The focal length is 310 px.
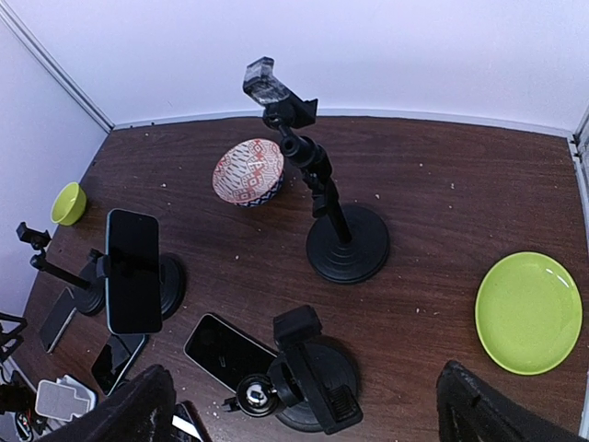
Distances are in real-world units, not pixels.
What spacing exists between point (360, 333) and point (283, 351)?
233mm

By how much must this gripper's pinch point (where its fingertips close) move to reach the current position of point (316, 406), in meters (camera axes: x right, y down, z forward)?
(0.008, 0.047, 0.056)

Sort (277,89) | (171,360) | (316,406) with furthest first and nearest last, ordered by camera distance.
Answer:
1. (171,360)
2. (277,89)
3. (316,406)

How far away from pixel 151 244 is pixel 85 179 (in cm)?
55.4

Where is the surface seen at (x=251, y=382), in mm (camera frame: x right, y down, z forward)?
(-27, 95, 163)

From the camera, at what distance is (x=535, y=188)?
37.1cm

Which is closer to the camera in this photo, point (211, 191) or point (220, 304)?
point (220, 304)

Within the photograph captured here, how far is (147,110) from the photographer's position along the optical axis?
0.723m

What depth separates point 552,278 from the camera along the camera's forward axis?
0.982ft

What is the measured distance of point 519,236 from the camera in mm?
350

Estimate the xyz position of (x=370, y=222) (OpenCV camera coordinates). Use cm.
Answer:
(9.5, 0.5, 40.9)

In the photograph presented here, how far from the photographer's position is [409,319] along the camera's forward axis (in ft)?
1.149

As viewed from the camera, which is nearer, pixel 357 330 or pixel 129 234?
pixel 129 234

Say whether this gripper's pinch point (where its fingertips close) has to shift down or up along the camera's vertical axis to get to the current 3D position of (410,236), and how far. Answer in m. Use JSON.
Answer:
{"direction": "up", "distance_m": 0.031}

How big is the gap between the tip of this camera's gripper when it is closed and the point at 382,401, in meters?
0.287

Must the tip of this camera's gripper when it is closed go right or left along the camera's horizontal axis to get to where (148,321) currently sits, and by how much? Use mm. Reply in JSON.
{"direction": "left", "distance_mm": 177}

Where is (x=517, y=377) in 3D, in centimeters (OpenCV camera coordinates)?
(25.9, 18.7, 27.3)

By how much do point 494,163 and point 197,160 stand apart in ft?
1.749

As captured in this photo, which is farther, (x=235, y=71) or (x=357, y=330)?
(x=235, y=71)

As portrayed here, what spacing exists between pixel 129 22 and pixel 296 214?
50.6 cm

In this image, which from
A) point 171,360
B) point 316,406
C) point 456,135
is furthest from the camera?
point 456,135

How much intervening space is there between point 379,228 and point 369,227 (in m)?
0.013

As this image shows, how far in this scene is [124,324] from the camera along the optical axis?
11.64 inches

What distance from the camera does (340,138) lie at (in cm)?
51.2

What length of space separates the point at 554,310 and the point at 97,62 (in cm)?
99.5

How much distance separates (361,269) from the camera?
15.01 inches

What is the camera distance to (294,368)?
150 millimetres
